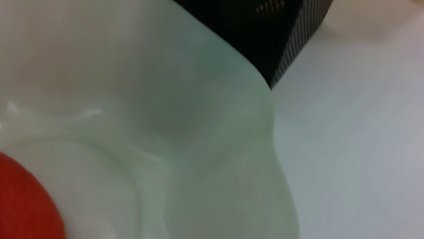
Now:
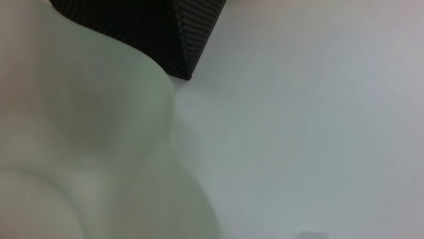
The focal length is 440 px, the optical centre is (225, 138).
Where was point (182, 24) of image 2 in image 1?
[288, 45]
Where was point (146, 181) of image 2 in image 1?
[221, 177]
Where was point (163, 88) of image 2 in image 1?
[262, 96]
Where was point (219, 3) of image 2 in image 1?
[306, 39]
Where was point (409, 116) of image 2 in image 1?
out of view
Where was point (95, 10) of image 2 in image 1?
[211, 15]
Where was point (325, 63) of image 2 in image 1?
[390, 114]
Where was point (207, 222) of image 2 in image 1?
[281, 226]
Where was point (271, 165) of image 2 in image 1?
[328, 194]
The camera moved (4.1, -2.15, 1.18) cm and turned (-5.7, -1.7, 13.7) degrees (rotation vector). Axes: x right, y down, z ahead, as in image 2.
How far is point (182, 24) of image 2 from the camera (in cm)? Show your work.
Same point in image 1: (288, 45)
Lens distortion: small
Without the rotation = (288, 45) rotated by (5.7, 1.7, -13.7) degrees = (273, -16)
Disparity in x = 273 - 182 = 91 px
Pixels from centre = 273 - 225 = 48 px
Depth = (focal length * move right - pixels from centre * move ahead) / disparity = (440 * 4.1 - 48 * 1.18) / 91 = (1804 - 56.64) / 91 = 1747.36 / 91 = 19.2 cm
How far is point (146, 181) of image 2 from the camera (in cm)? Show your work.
Same point in image 1: (221, 177)
Lens distortion: small
Without the rotation = (221, 177) rotated by (5.7, 1.7, -13.7) degrees = (238, 132)
Disparity in x = 238 - 146 = 92 px
Pixels from centre = 238 - 225 = 13 px
Depth = (focal length * move right - pixels from centre * move ahead) / disparity = (440 * 4.1 - 13 * 1.18) / 92 = (1804 - 15.34) / 92 = 1788.66 / 92 = 19.4 cm
